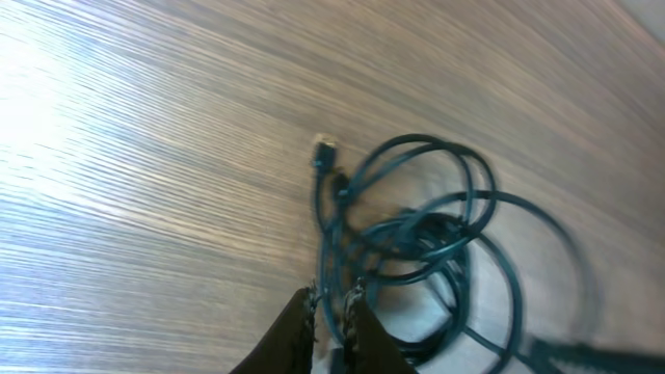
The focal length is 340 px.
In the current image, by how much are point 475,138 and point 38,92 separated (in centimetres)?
32.2

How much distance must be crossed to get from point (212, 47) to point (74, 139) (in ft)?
0.332

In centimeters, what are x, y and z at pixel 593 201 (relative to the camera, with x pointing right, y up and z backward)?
(29.4, -1.5, -37.7)

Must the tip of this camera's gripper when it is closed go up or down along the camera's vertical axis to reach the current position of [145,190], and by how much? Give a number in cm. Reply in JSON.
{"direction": "up", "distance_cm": 3.2}

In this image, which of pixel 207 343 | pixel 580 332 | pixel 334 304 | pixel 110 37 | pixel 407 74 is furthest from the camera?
pixel 580 332

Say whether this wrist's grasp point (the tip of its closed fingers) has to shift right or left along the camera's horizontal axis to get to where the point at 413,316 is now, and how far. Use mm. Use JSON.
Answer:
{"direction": "right", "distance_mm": 70}

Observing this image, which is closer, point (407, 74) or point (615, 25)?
point (407, 74)

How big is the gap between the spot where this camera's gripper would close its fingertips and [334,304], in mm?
174

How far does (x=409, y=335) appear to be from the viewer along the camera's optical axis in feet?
0.952

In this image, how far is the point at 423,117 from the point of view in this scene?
0.946 ft

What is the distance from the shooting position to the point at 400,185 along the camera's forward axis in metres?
0.281

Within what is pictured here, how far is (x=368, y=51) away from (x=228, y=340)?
0.785 feet

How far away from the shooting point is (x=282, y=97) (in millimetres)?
243

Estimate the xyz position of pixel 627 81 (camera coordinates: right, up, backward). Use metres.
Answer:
(0.346, 0.125, -0.393)

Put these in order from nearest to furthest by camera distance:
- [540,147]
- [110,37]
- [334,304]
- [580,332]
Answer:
[110,37]
[334,304]
[540,147]
[580,332]

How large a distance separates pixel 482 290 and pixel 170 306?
26.8cm

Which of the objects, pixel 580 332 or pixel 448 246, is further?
pixel 580 332

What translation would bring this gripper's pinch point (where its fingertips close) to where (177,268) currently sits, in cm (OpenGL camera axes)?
(-10.1, -1.9, -12.4)

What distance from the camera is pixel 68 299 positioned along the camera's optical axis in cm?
19.8

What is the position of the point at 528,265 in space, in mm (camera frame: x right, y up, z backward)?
(199, -79, -341)

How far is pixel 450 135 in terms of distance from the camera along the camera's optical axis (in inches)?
11.80

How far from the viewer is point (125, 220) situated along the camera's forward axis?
0.208m

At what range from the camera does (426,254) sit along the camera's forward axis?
0.278 m

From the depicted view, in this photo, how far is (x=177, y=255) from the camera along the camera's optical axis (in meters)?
0.219

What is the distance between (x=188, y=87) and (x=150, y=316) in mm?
150

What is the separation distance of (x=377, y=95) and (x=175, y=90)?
149mm

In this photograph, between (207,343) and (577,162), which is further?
(577,162)
